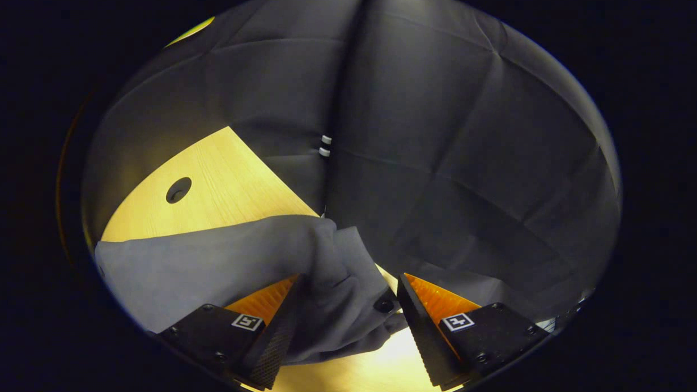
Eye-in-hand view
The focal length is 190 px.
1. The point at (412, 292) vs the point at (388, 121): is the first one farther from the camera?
No
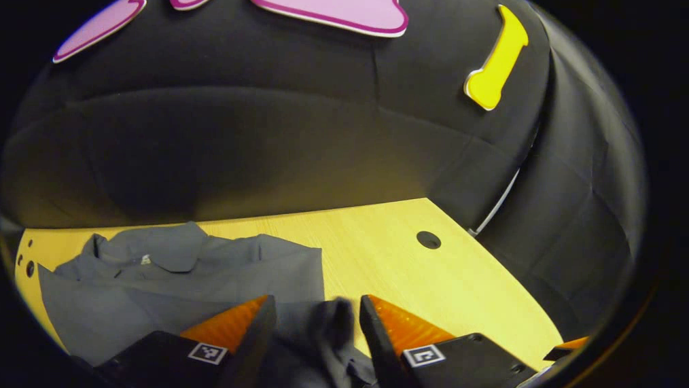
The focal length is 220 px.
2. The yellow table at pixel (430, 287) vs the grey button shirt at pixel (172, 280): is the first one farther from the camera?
Yes
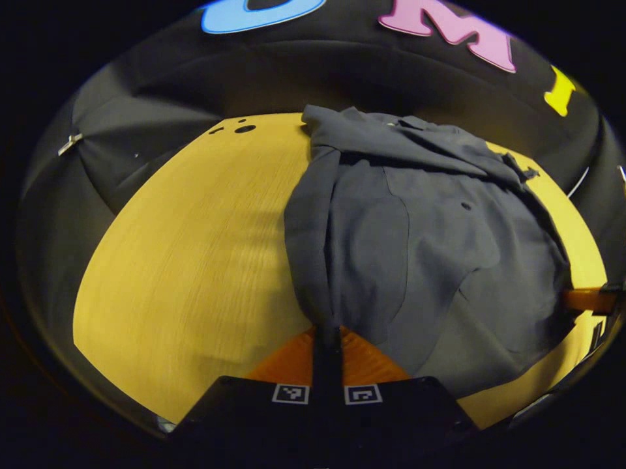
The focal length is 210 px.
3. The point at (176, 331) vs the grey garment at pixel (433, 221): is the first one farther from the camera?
No
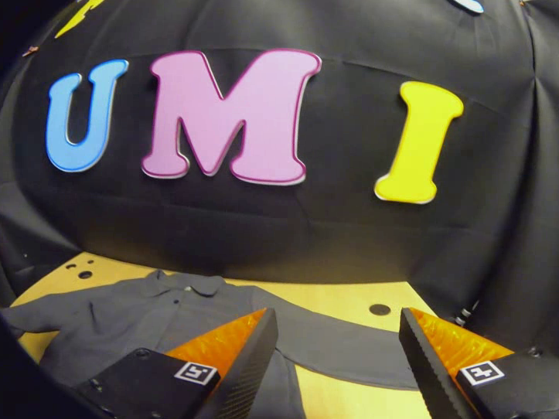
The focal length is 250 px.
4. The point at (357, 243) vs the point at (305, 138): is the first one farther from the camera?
Yes
